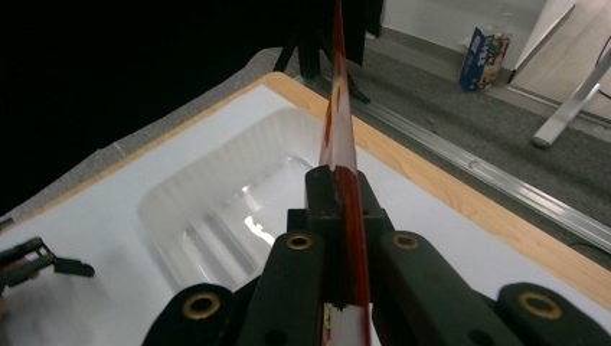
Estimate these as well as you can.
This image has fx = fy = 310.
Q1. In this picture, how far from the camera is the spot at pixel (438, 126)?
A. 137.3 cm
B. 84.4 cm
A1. A. 137.3 cm

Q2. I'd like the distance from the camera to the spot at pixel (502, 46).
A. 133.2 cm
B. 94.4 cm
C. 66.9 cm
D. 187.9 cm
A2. A. 133.2 cm

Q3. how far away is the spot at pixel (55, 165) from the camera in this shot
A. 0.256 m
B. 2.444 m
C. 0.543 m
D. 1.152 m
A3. D. 1.152 m

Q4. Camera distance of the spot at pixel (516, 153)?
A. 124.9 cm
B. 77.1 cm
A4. A. 124.9 cm

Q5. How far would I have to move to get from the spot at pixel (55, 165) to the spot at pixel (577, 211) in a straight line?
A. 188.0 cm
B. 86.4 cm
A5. A. 188.0 cm

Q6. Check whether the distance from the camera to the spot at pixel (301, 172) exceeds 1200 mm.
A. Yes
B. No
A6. B. No

